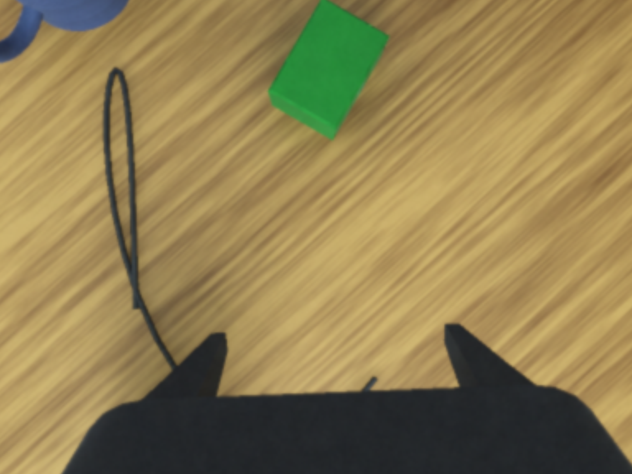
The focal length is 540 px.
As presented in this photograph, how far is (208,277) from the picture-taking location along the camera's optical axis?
30.6 centimetres

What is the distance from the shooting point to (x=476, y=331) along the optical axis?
1.012 ft

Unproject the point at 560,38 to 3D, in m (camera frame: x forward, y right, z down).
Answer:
(0.305, 0.141, -0.114)

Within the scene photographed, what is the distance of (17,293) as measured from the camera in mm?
306

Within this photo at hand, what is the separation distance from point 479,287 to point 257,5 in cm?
20.5

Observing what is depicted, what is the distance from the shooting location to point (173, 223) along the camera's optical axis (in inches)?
12.03

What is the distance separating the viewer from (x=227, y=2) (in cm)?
30.3

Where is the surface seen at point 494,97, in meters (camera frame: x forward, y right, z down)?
(0.306, 0.103, -0.080)

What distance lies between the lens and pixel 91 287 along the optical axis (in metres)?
0.306

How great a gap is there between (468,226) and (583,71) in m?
0.112

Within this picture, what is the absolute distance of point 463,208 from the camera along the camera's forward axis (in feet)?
1.007

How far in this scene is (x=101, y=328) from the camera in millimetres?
307
